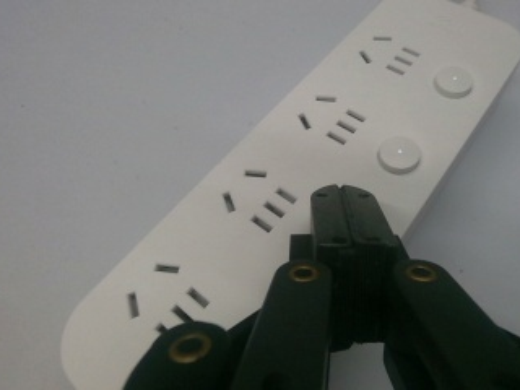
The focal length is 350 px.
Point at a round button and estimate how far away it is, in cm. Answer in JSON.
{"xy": [400, 153], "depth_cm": 12.2}
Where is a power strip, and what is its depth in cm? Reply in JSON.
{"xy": [371, 125], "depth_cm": 13.1}
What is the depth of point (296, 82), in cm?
18.7
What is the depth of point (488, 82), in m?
0.138
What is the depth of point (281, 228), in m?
0.114
